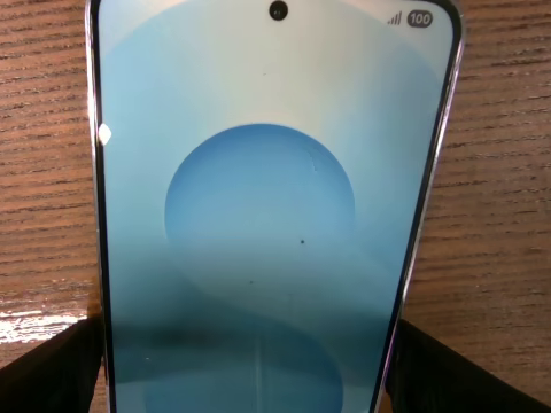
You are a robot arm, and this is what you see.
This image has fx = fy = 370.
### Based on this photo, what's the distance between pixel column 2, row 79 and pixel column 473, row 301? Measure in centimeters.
12.6

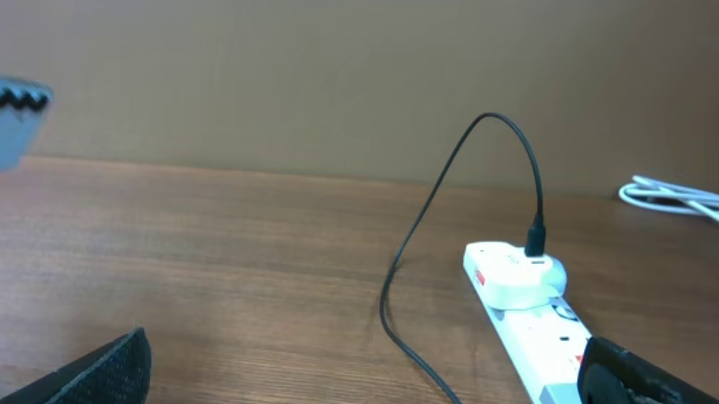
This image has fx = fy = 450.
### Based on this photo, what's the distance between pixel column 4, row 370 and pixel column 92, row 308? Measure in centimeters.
7.2

